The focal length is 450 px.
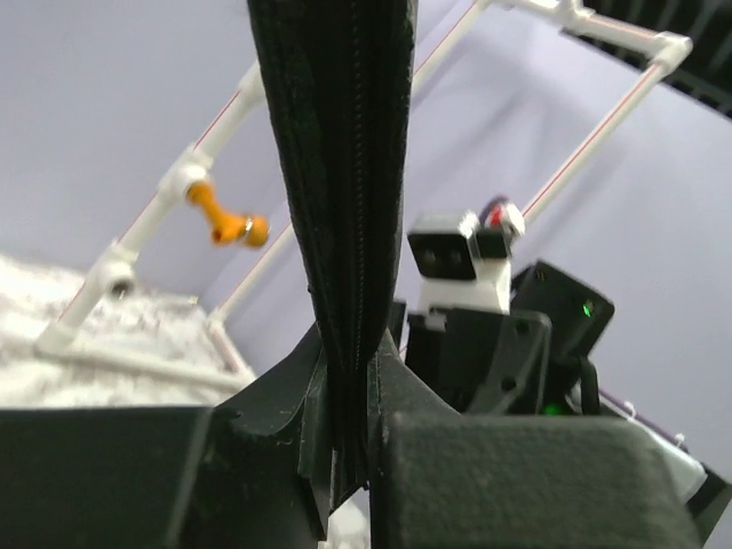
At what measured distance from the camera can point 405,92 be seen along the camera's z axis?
7.2cm

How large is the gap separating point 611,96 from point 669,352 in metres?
0.465

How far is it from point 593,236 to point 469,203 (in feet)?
0.758

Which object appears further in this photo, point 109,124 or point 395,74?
point 109,124

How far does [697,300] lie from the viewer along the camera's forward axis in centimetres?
71.8

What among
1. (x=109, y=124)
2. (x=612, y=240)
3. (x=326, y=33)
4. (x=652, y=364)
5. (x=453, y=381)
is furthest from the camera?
(x=612, y=240)

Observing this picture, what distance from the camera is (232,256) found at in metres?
1.046

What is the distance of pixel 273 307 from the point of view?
3.285 feet

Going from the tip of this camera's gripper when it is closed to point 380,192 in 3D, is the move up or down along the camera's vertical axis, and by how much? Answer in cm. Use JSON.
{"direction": "up", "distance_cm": 3.4}

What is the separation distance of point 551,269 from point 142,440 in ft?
1.059

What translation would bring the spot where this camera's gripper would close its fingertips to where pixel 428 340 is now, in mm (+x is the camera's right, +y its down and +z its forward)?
(44, 20, 139)

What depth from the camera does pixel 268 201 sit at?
0.994m

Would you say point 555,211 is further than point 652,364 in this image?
Yes

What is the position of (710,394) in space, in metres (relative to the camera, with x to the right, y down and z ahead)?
(0.536, 0.179, 0.694)

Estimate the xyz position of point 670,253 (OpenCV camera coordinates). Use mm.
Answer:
(504, -45, 741)

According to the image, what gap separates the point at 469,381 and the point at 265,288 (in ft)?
2.668

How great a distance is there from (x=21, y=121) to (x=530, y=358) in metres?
0.677

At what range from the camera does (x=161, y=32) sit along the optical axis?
618 mm

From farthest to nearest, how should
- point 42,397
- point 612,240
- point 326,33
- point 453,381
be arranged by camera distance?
1. point 612,240
2. point 42,397
3. point 453,381
4. point 326,33

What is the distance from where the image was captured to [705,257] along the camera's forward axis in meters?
0.723

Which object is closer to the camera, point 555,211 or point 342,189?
point 342,189

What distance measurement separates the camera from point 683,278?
73.0 cm

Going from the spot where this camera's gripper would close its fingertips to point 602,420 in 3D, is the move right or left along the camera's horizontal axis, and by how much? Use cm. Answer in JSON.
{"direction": "right", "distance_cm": 2.4}

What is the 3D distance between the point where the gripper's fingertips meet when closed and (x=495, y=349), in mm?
118

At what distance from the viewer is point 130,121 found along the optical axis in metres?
0.671

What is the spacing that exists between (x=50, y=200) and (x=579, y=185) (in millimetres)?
872

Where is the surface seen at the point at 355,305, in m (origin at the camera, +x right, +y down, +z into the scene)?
(-0.003, 0.005, 0.093)
